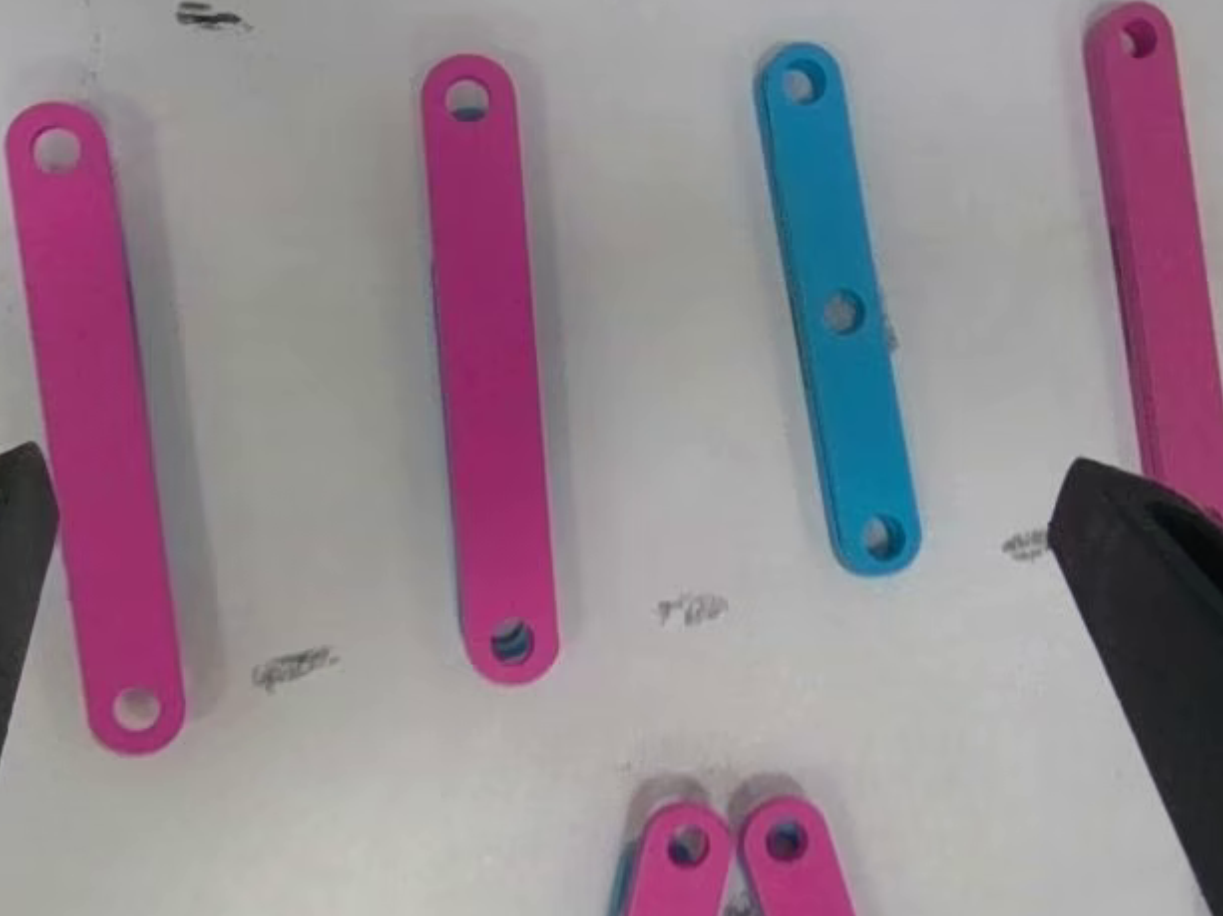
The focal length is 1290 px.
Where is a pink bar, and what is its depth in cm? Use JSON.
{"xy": [60, 200], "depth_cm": 25.5}
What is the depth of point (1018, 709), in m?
0.301
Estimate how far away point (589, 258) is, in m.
0.284
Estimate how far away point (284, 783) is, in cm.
27.8
